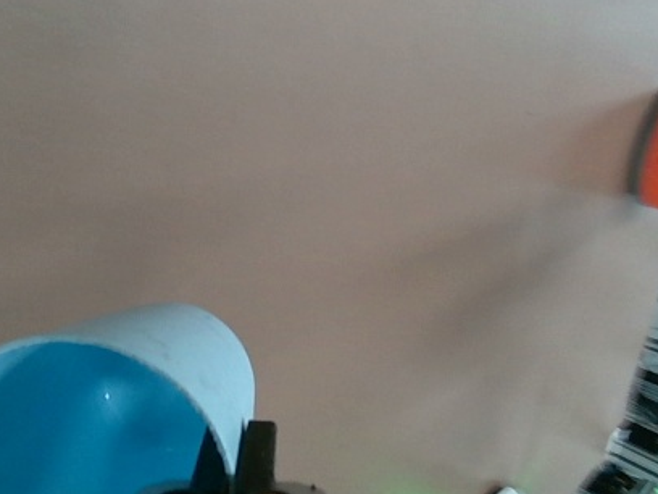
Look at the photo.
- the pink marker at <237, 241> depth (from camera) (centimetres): not in this picture
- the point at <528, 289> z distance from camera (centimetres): 76.4
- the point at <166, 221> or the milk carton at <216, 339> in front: not in frame
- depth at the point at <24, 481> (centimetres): 16.1
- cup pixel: <105, 410>
